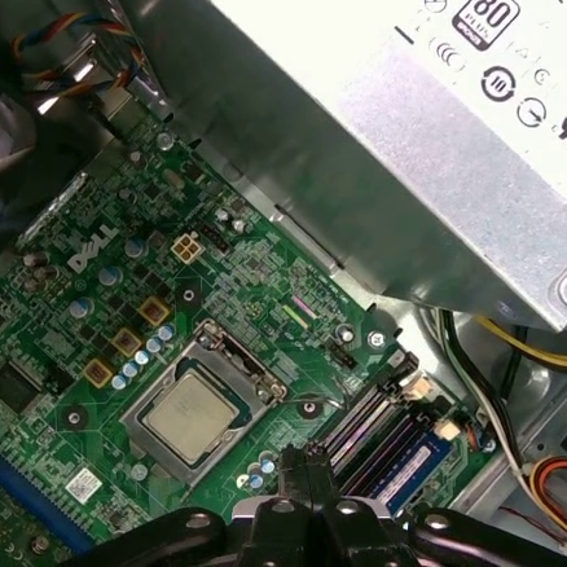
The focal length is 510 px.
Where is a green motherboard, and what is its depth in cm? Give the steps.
Pixel: (157, 341)
Edges: (23, 486), (280, 231)
Apparent size = √((280 − 23)² + (486 − 231)²) = 362 px
Real size ≈ 16.3 cm
Distance = focal length × real size ÷ apparent size = 510 × 16.3 ÷ 362 = 23.0 cm
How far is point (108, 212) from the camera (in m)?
0.233
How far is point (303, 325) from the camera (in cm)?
23.7
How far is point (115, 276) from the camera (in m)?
0.228
